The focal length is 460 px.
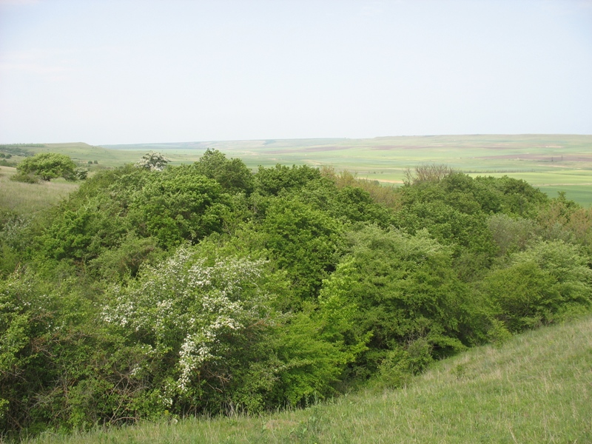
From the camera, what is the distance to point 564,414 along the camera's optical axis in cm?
1034

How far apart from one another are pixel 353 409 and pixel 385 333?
1238cm

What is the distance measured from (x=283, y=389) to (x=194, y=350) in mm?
5598

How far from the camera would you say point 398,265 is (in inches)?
1083

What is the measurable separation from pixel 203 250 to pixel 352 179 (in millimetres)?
36744

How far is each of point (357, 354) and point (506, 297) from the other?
36.7 feet

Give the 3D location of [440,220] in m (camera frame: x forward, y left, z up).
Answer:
(42.12, -13.23, 0.17)

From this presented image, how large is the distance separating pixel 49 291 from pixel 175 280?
475 centimetres

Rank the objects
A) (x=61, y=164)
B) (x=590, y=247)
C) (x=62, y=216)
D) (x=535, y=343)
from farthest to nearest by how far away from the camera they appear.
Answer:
1. (x=61, y=164)
2. (x=590, y=247)
3. (x=62, y=216)
4. (x=535, y=343)

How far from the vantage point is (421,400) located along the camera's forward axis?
44.7 ft

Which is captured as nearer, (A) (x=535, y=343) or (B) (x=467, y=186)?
(A) (x=535, y=343)

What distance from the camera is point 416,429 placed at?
10188mm

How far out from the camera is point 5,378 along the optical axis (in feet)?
45.1

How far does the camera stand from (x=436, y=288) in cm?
2581

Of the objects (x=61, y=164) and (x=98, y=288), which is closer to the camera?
(x=98, y=288)

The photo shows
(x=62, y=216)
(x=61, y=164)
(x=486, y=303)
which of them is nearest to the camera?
(x=486, y=303)

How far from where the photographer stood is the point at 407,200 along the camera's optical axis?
5138 cm

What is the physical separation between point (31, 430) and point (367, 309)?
16766 mm

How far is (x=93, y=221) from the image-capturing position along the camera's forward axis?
31266 mm

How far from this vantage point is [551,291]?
28.6m

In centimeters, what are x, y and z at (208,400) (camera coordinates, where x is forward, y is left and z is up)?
(1513, 288, -587)

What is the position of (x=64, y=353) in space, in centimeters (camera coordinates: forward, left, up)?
(1475, 743, -421)

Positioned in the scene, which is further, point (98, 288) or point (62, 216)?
point (62, 216)
